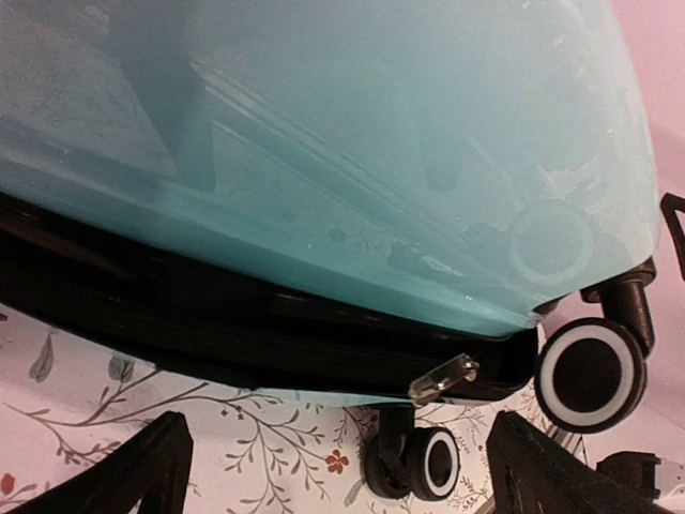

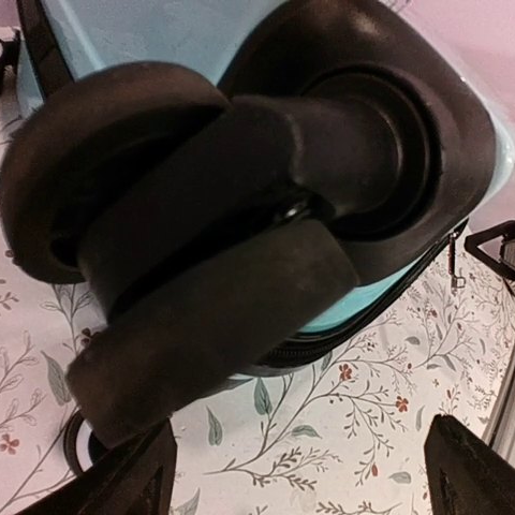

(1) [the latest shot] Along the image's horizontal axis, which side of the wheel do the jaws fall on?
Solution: Right.
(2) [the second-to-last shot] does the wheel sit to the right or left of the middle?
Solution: Right.
